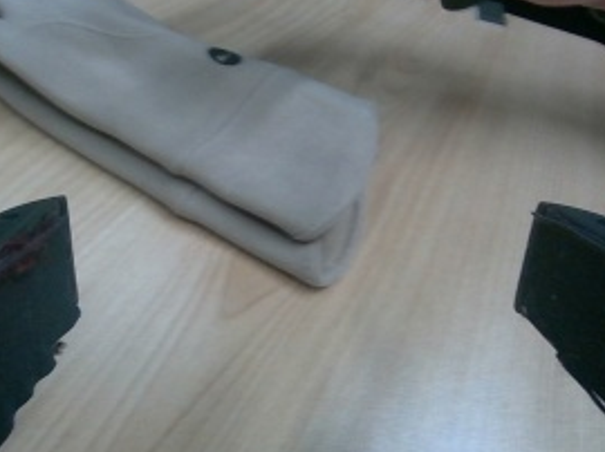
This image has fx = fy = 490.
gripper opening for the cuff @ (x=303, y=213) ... 6cm
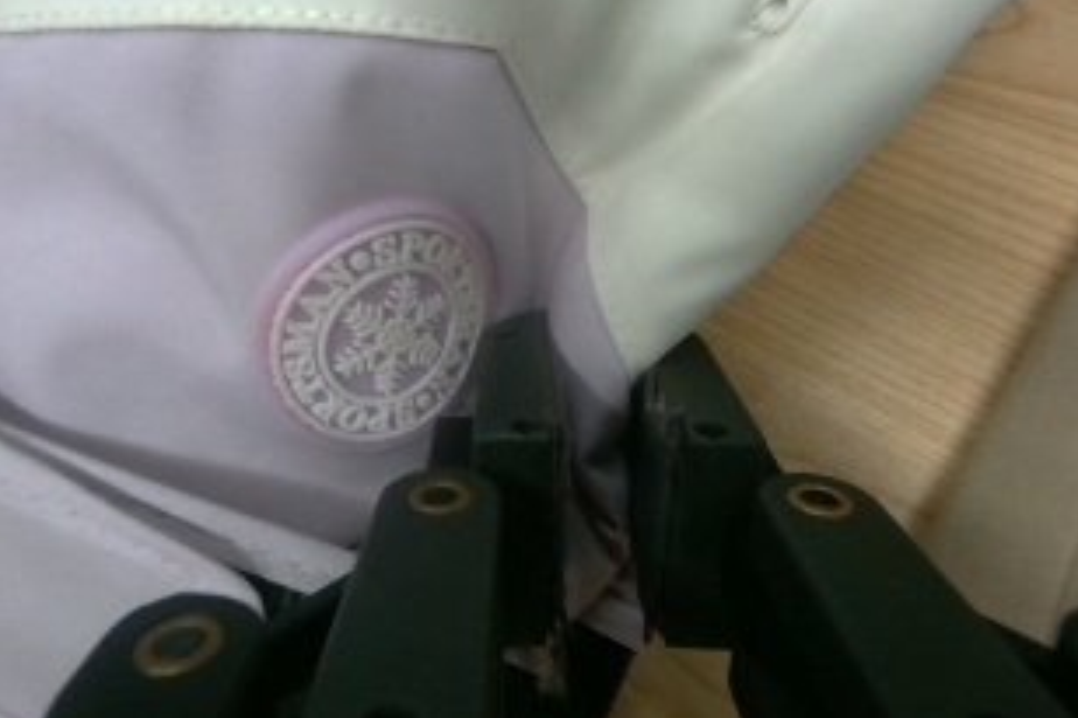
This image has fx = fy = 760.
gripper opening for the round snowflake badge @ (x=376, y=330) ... 2cm
